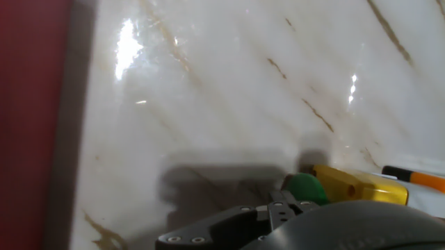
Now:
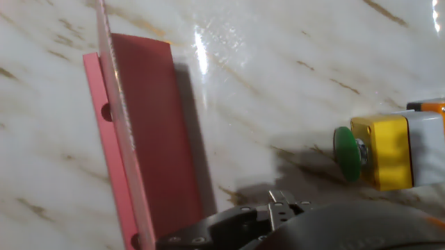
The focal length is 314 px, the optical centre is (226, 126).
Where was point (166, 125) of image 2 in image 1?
[14, 79]
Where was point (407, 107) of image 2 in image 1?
[384, 171]
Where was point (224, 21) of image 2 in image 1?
out of view
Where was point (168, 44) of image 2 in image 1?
out of view
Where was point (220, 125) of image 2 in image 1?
[122, 115]
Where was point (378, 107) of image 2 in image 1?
[351, 159]
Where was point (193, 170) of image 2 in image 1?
[48, 177]
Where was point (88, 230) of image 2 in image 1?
out of view
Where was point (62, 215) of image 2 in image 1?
out of view
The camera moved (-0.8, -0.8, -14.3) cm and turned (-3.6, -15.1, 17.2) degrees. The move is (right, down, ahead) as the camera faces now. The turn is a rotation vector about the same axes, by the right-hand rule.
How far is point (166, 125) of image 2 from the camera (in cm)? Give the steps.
In image 1: (14, 79)
Lens distortion: small
With the camera's turn undone = (14, 79) rotated by (3.6, 15.1, -17.2) degrees = (110, 112)
Shift in x = 110 - 166 = -56 px
Pixels from centre = 110 - 226 = -116 px
Depth = (focal length × move right - pixels from centre × move ahead) / shift = (314 × (-0.8) - (-116) × (-14.3)) / (-56) = (-251.2 - 1658.8) / (-56) = -1910 / (-56) = 34.1 cm
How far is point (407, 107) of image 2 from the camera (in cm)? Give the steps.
In image 1: (384, 171)
Lens distortion: small
With the camera's turn undone = (384, 171) rotated by (3.6, 15.1, -17.2) degrees = (510, 86)
Shift in x = 510 - 407 = 103 px
Pixels from centre = 510 - 226 = 284 px
Depth = (focal length × move right - pixels from centre × move ahead) / shift = (314 × (-0.8) - 284 × (-14.3)) / 103 = (-251.2 - (-4061.2)) / 103 = 3810 / 103 = 37.0 cm
